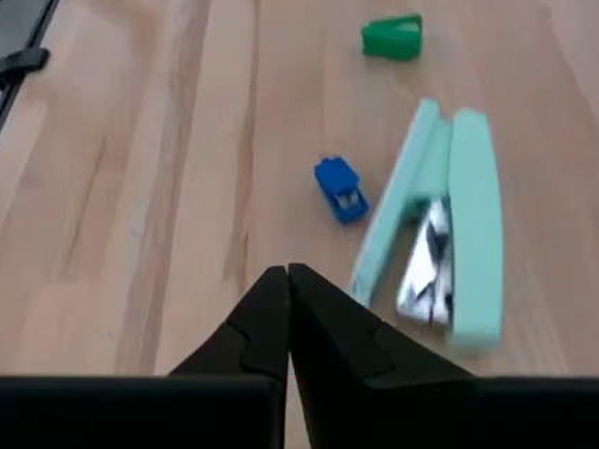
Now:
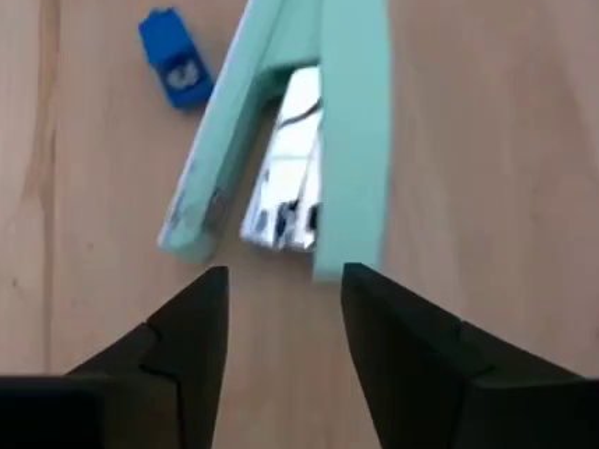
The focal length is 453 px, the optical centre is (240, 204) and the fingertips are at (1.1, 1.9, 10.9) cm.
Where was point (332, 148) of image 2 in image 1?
[460, 255]
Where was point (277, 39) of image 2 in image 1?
[418, 179]
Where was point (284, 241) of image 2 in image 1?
[427, 316]
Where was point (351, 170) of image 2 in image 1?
[475, 269]
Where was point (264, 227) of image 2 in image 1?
[413, 304]
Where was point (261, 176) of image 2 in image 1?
[408, 270]
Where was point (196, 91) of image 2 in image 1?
[356, 211]
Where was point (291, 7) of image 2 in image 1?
[427, 159]
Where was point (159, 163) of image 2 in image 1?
[327, 260]
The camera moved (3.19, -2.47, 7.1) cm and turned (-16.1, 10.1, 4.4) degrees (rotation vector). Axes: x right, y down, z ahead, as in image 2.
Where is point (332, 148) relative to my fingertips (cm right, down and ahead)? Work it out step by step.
Match in image 1: (460, 255)
Lens distortion: small, but the point shifts too little to triangulate reliably
Estimated depth ≈ 13.1 cm
Right of the camera = (x − centre x) × depth ÷ focal length = (332 − 240) × 13.1 ÷ 453 = 2.7 cm
Down from the camera = (y − centre y) × depth ÷ focal length = (148 − 204) × 13.1 ÷ 453 = -1.6 cm
Offset = (right, down, depth) − fingertips = (2.7, -1.6, 13.1) − (1.1, 1.9, 10.9) = (1.6, -3.5, 2.2) cm
Between the fingers? no
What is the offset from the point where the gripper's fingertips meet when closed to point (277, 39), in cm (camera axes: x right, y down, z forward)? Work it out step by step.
Match in image 1: (418, 179)
Lens distortion: small
With the camera's turn undone = (418, 179) rotated by (16.1, -10.1, -4.4) degrees = (331, 39)
Parallax in x = 331 − 277 = 54 px
Pixels from centre = 331 − 240 = 91 px
Depth = (focal length × move right − pixels from centre × move ahead) ÷ parallax = (453 × 3.19 − 91 × 7.1) ÷ 54 = (1445.07 − 646.1) ÷ 54 = 798.97 ÷ 54 = 14.8 cm
Right of the camera = (x − centre x) × depth ÷ focal length = (277 − 240) × 14.8 ÷ 453 = 1.2 cm
Down from the camera = (y − centre y) × depth ÷ focal length = (39 − 204) × 14.8 ÷ 453 = -5.4 cm
Offset = (right, down, depth) − fingertips = (1.2, -5.4, 14.8) − (1.1, 1.9, 10.9) = (0.1, -7.3, 3.9) cm
Between the fingers? no
